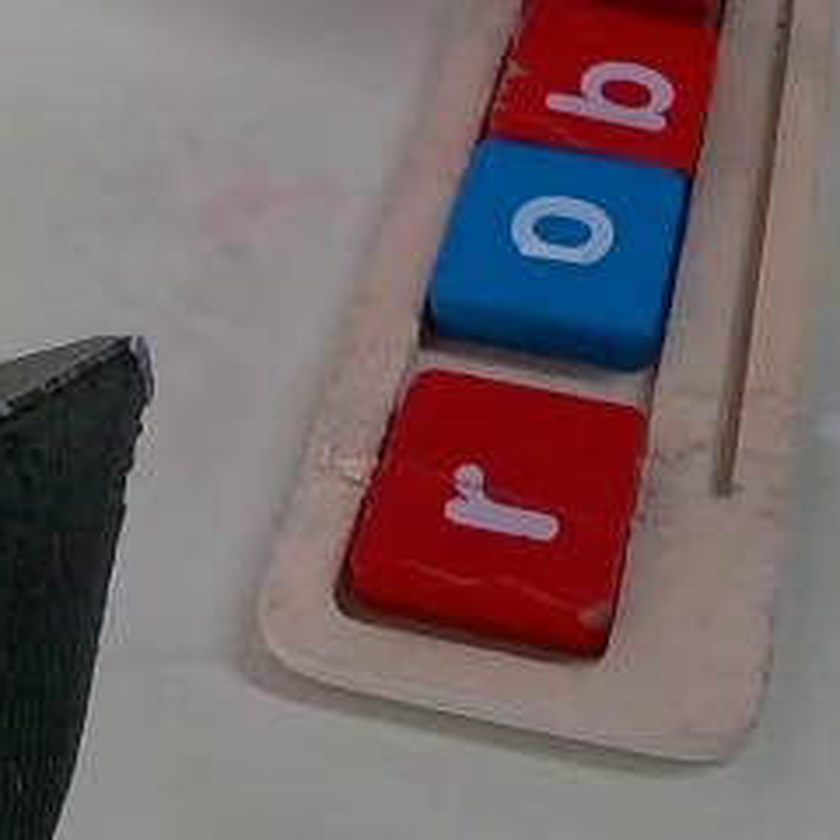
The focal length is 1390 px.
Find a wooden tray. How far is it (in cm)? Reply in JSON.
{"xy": [747, 495], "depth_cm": 16.6}
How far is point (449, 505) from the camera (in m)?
0.163
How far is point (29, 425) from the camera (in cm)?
8.0
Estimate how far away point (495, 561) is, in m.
0.159
